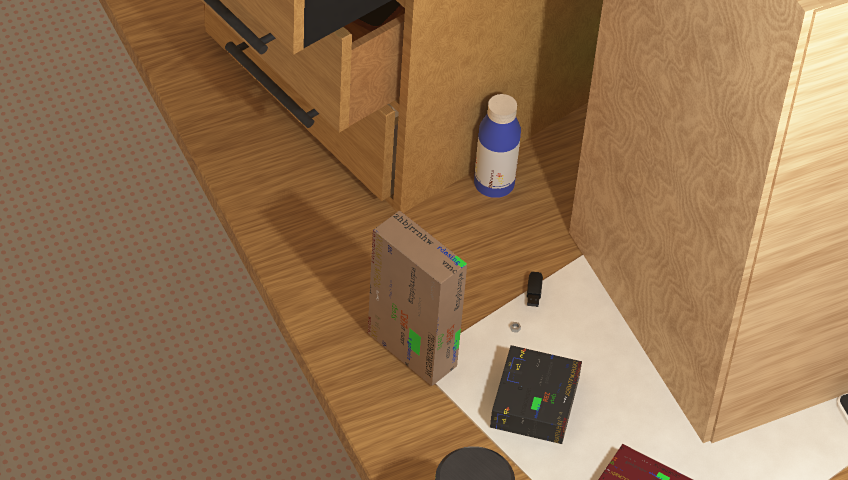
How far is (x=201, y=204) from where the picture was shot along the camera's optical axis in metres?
3.76

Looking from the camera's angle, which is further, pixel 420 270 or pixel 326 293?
pixel 326 293

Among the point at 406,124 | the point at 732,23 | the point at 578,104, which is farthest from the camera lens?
the point at 578,104

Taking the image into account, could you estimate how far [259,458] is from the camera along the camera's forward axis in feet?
11.39

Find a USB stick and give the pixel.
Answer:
[534, 288]

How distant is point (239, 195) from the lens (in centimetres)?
262.5

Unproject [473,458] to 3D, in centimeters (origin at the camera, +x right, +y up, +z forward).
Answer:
(4.6, -20.2, 229.2)

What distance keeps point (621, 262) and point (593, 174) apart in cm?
9.3

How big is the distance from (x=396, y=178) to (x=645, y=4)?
42.6 cm

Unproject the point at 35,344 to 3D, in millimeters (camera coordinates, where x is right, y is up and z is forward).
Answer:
(-562, -151, 3580)

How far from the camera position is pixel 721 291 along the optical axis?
2295 mm

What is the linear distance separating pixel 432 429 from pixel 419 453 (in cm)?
3.2

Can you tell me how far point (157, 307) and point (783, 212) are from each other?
1618 mm

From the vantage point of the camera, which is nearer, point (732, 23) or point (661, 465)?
point (732, 23)

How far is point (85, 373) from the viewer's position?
355.2 centimetres

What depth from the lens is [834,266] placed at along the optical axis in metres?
2.29

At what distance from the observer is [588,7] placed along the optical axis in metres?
2.60

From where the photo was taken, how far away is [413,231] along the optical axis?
2386 mm
